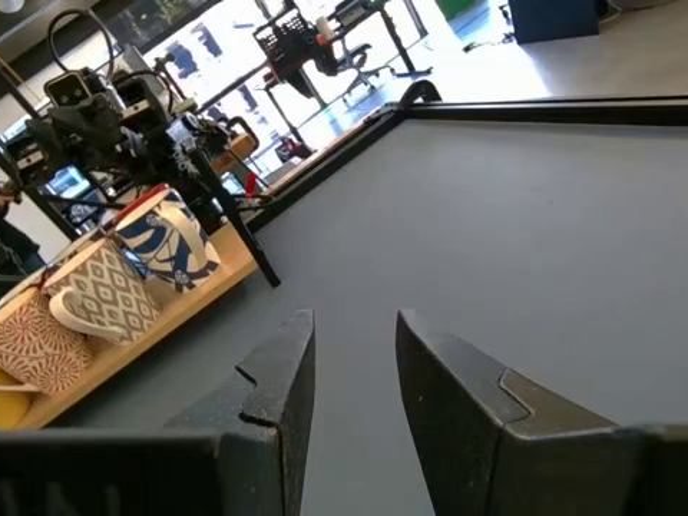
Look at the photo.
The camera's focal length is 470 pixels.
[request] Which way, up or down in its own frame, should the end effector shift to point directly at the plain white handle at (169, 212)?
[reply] Down
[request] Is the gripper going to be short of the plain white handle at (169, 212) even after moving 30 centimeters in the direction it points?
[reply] Yes
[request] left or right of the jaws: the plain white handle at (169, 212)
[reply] Left
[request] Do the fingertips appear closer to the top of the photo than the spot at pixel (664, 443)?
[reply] Yes
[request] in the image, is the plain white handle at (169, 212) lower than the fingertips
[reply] No
